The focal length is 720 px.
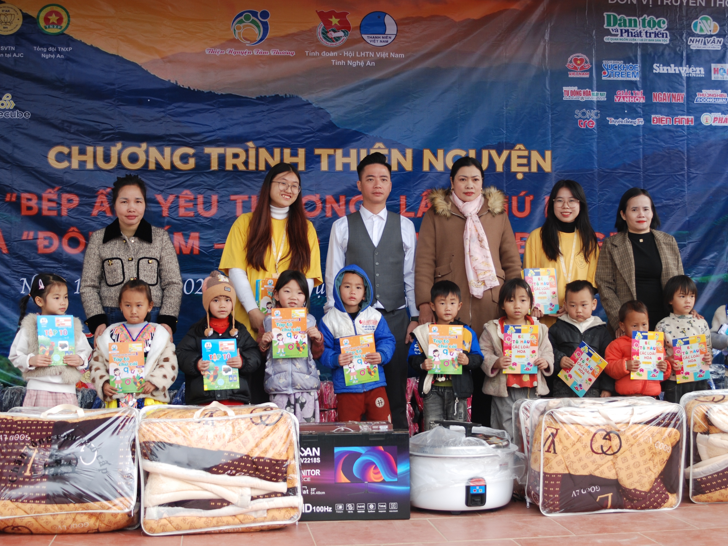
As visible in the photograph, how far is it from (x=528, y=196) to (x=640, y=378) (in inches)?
88.2

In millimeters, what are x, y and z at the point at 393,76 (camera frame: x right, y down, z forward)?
(234, -1568, 5735)

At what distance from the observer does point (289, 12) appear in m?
5.68

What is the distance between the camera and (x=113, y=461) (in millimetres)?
3080

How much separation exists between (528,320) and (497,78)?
7.98 ft

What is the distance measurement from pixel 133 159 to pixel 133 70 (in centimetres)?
67

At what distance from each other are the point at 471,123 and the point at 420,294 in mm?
1968

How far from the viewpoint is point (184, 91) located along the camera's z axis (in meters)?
5.57

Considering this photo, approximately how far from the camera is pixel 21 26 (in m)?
5.46

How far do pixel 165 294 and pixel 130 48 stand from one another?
2298 mm

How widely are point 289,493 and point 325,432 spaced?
1.10 ft

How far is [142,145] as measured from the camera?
5547 millimetres

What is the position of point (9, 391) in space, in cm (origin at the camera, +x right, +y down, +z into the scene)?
(-251, 84, 514)

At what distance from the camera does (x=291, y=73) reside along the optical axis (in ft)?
18.6

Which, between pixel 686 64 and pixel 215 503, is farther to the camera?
pixel 686 64

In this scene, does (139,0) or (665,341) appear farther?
(139,0)

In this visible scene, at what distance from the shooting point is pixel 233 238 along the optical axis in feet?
14.4

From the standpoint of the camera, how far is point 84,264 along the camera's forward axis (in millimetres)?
4221

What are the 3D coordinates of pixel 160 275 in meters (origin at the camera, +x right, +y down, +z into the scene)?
(-1.22, 0.01, 4.34)

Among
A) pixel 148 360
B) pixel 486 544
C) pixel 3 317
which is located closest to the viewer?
pixel 486 544

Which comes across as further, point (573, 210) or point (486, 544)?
point (573, 210)

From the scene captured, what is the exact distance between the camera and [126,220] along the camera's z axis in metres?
4.29

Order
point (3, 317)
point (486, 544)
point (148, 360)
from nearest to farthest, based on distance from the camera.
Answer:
point (486, 544), point (148, 360), point (3, 317)
